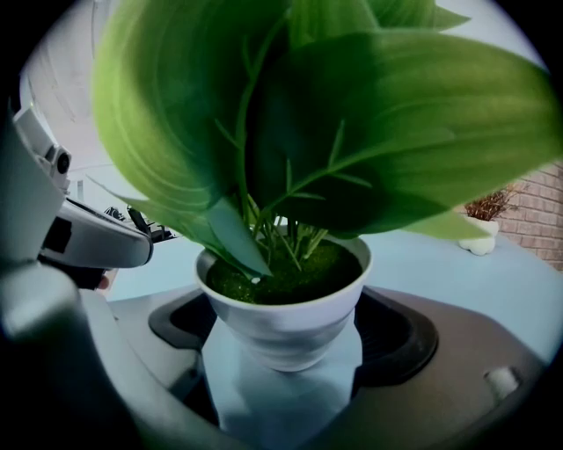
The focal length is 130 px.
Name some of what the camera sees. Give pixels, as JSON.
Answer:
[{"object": "small white pot", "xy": [286, 321]}]

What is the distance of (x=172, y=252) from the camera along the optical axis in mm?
309

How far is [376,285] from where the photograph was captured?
0.151 metres

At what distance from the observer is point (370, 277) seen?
169 millimetres

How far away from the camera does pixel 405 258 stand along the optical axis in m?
0.196

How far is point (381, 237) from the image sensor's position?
12.41 inches
